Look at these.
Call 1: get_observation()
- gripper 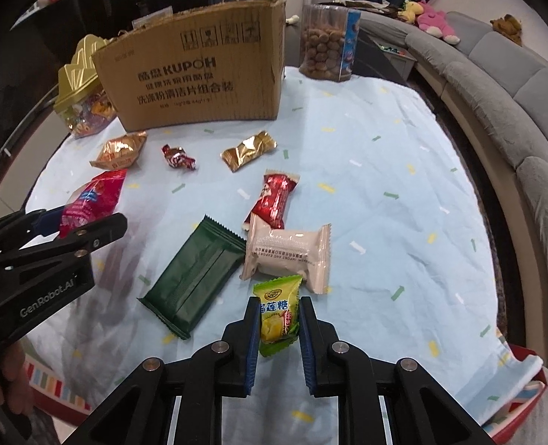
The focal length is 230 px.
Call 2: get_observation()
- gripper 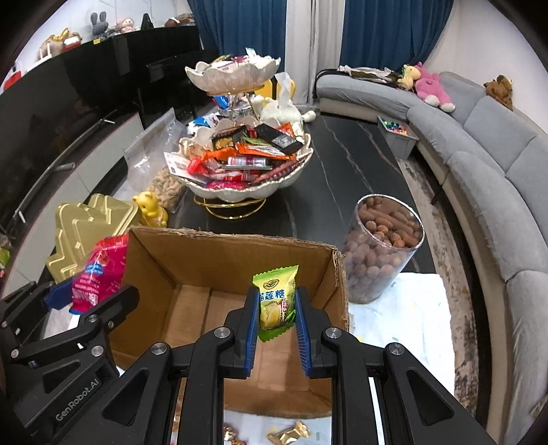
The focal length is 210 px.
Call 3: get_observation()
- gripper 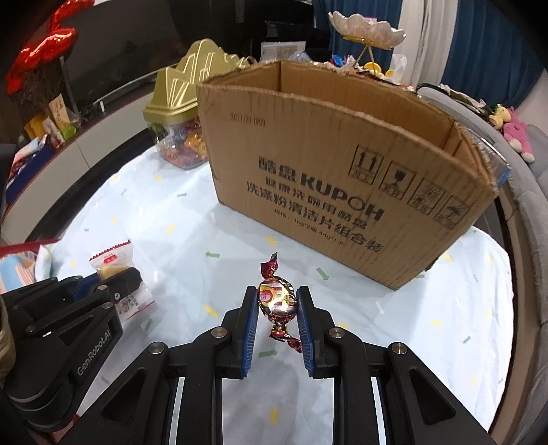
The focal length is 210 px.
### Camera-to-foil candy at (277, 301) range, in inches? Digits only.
4.2

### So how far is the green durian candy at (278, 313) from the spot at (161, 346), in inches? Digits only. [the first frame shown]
4.2

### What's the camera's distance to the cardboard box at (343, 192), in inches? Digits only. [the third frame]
5.5

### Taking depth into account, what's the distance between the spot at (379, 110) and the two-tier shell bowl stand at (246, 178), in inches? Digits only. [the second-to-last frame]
60.6

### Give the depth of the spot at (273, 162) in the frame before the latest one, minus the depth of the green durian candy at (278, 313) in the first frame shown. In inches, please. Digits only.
9.2

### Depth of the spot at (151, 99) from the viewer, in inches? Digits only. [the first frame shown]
9.3

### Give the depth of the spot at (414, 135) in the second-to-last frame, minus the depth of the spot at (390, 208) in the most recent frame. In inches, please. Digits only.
40.8

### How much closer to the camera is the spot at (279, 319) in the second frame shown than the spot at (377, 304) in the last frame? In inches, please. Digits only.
3.1

